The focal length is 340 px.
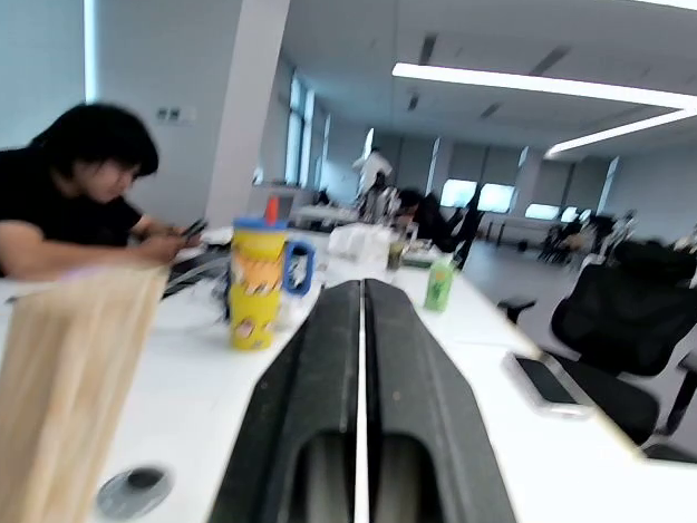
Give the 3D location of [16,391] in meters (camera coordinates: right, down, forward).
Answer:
(-0.090, 0.035, 0.090)

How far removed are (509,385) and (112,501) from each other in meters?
0.525

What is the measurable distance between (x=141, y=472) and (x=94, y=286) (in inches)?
11.33

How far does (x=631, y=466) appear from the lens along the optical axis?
37.8 centimetres

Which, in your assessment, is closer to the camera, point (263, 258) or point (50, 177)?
point (263, 258)

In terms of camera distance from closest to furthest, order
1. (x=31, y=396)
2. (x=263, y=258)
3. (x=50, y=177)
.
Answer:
(x=31, y=396)
(x=263, y=258)
(x=50, y=177)

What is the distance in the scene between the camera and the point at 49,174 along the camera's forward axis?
0.911 meters

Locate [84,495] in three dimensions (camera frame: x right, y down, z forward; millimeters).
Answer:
(-86, 76, 106)

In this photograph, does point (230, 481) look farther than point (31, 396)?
No

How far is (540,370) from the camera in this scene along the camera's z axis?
0.571 m

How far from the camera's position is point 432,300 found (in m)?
0.828

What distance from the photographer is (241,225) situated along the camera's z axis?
51.8 centimetres

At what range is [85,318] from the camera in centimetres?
9.0

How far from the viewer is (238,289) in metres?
0.536

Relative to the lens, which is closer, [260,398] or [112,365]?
[260,398]

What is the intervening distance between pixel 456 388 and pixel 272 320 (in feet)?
1.747

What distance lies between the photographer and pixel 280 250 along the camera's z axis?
53.9cm

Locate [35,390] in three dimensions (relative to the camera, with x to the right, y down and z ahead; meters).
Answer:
(-0.085, 0.035, 0.090)

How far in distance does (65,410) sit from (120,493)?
0.260 meters

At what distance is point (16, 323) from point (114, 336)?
0.022m

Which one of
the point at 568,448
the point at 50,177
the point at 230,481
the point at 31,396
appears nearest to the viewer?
the point at 230,481

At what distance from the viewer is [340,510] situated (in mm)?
60

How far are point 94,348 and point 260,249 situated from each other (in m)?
0.428
